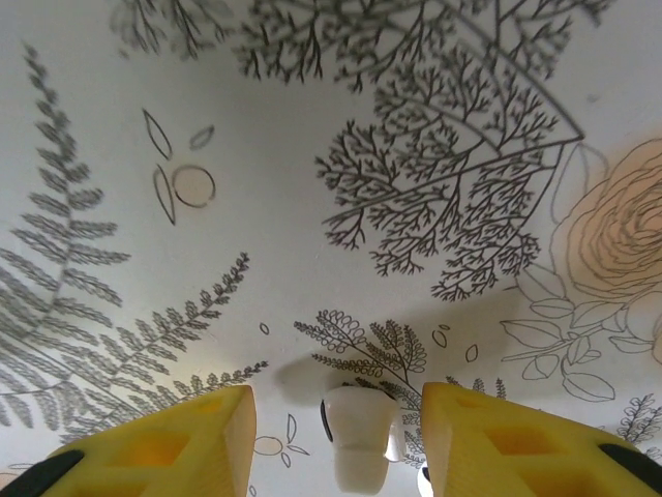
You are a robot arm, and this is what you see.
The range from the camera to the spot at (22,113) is 60 mm.
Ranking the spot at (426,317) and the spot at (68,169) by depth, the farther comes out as the spot at (426,317).
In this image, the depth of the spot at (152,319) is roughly 81 mm.
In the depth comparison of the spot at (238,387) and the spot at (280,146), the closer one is the spot at (280,146).
